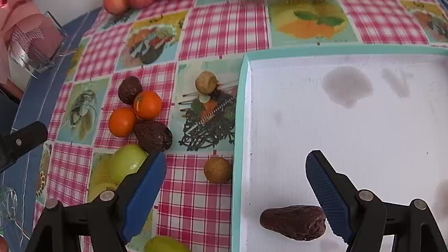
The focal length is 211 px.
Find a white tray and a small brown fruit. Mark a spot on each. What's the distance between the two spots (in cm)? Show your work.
White tray: pixel (240, 136), depth ≈ 18.4 cm
Small brown fruit: pixel (217, 170), depth ≈ 17.9 cm
Offset across the image ≈ 3.7 cm
Depth offset = 18.4 - 17.9 = 0.5 cm
Straight-line distance = sqrt(offset across the image^2 + depth offset^2) = sqrt(3.7^2 + 0.5^2) = 3.7 cm
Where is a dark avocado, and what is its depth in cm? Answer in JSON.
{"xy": [292, 221], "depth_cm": 13.9}
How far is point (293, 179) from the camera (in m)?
0.18
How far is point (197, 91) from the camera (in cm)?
25.1
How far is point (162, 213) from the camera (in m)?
0.19
